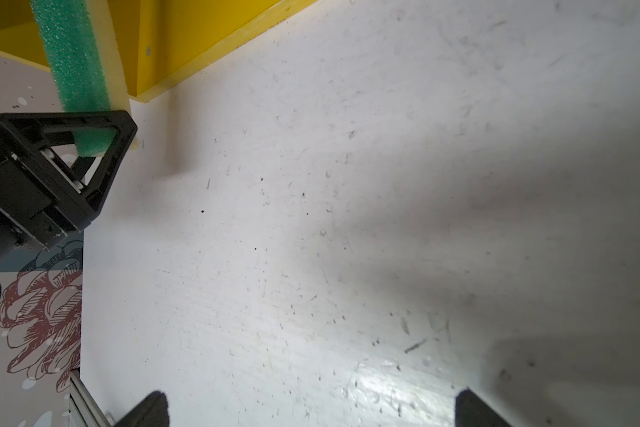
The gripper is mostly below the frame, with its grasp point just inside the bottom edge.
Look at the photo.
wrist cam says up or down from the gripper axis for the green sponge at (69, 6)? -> Up, in the image.
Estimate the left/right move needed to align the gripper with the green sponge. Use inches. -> 6.6 inches to the left or so.
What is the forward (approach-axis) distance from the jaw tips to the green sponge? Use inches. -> Close to 7.1 inches.
